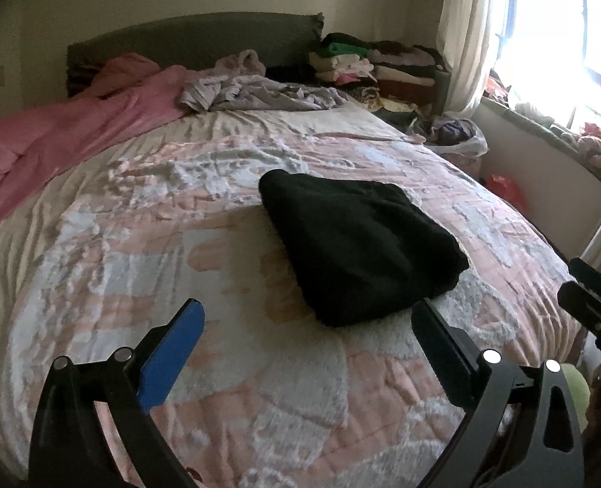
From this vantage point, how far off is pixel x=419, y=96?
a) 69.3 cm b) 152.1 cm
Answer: b
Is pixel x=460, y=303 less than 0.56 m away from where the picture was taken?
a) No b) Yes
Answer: b
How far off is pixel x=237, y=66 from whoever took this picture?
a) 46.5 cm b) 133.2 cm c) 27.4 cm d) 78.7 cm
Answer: b
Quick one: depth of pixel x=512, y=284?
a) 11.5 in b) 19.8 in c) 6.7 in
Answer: a
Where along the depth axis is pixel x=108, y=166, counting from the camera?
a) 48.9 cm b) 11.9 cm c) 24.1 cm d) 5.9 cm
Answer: a
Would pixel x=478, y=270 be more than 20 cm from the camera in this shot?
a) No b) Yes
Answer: b
